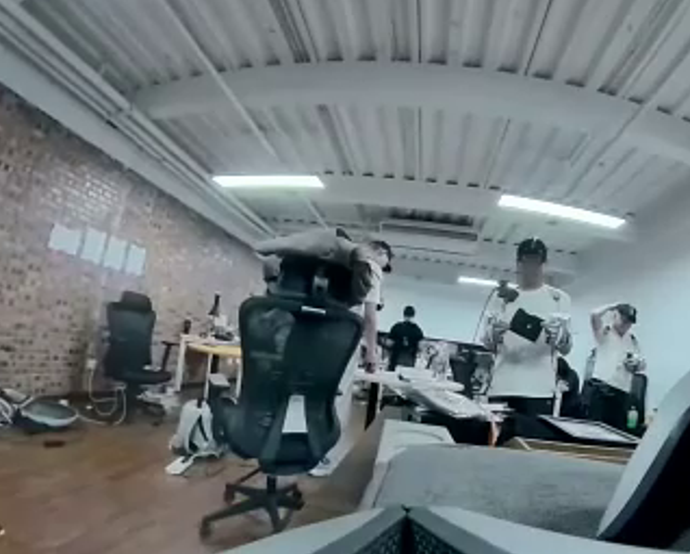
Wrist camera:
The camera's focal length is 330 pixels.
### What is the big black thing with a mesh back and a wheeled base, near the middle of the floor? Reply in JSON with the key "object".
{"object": "office chair"}

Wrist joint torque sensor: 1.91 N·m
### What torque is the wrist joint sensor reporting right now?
1.91 N·m

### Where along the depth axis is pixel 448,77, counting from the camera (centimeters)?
217 centimeters

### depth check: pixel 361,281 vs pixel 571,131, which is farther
Pixel 571,131

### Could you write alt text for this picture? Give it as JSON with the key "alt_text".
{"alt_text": "Wide-angle view of a workspace with a brick wall, a white ridged ceiling with bright lights, and several people standing around cluttered tables."}

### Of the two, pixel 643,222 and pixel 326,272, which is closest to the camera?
Pixel 326,272

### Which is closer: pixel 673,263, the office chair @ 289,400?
The office chair @ 289,400

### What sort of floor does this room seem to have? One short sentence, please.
The room has a brown floor that looks like wood.

